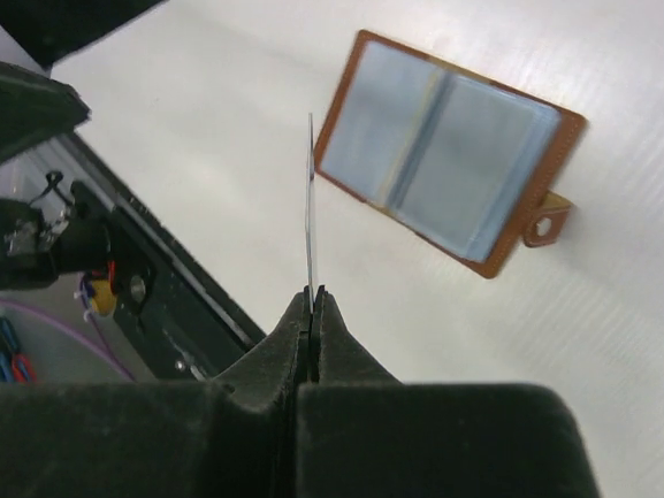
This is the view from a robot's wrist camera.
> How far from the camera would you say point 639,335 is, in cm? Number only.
23.0
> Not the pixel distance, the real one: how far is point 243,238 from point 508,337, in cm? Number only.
23.5
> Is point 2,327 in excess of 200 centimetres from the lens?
No.
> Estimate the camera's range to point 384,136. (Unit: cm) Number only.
29.4
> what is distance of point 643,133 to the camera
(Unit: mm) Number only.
220
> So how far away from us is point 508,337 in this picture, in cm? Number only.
27.1
